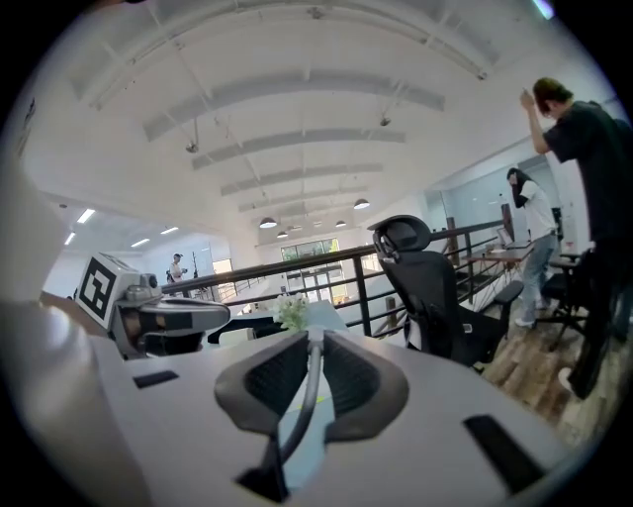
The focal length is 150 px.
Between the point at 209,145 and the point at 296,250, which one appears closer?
the point at 209,145

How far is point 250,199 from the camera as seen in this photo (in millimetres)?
4967

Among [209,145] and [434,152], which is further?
[434,152]

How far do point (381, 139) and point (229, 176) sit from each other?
4312 millimetres

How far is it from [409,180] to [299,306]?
4840 millimetres

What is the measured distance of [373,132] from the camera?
10.014 feet

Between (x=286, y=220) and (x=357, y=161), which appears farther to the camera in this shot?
(x=286, y=220)

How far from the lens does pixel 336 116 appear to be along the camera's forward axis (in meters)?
2.47

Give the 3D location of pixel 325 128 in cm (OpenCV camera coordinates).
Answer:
(16.3, -290.3, 282.1)

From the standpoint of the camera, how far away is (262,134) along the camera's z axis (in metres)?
2.61

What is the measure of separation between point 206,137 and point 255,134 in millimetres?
1029

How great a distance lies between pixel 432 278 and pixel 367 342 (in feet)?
1.73

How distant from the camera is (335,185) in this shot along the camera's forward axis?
5.17 m

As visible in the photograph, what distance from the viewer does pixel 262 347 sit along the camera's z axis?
73mm

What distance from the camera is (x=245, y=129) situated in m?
2.31

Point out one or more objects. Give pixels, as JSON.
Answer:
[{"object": "grey cord", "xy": [307, 398]}]

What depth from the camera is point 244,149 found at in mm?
2783

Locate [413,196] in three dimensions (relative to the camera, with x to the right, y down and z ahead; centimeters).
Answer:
(283.2, -173.4, 384.3)
